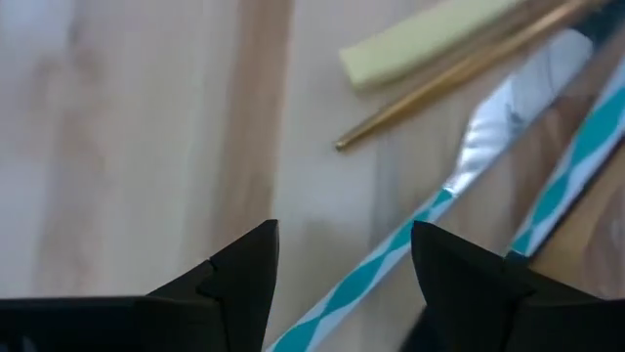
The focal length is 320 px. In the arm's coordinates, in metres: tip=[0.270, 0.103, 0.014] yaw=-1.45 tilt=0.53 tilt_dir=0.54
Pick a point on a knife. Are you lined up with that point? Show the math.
Knife: pixel (525, 93)
Where the gripper would land: (353, 232)
Gap right in the picture ≈ 0.068 m
Gap up in the picture ≈ 0.052 m
Picture right, in the arm's axes = (cos(yaw), sin(yaw)) = (cos(-1.45), sin(-1.45)) = (0.121, -0.993)
Picture up, in the arm's axes = (-sin(yaw), cos(yaw)) = (0.993, 0.121)
Move = gap right · picture right + gap up · picture up = 0.068 · (0.121, -0.993) + 0.052 · (0.993, 0.121) = (0.060, -0.061) m
Goal = tip + move = (0.270, 0.103) + (0.060, -0.061) = (0.330, 0.042) m
Distance to move = √(0.060² + (-0.061)²) = 0.086 m
Lined up (within 0.02 m)? 0.086 ≥ 0.02, so no
